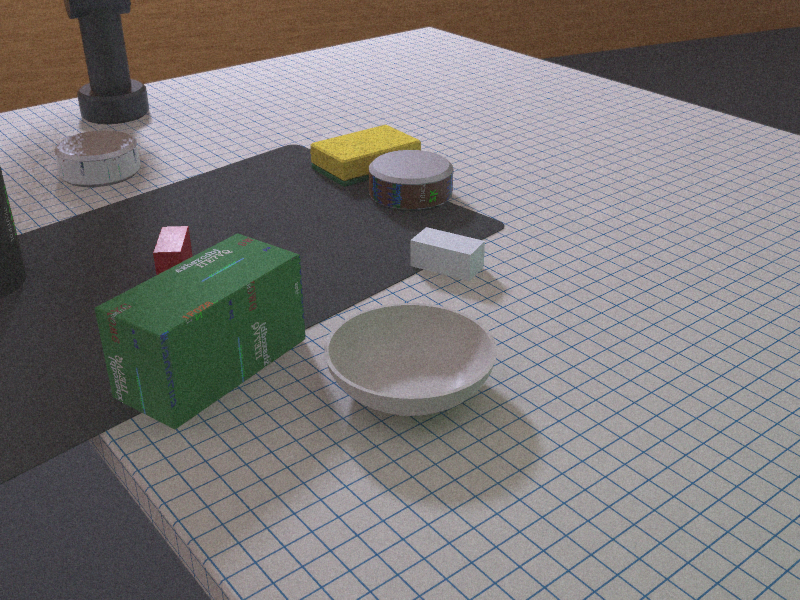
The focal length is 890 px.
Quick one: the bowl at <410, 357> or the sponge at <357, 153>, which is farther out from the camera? sponge
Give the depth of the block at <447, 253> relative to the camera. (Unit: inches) 29.8
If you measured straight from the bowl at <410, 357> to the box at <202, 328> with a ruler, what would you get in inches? 6.2
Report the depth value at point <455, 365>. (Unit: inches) 25.2
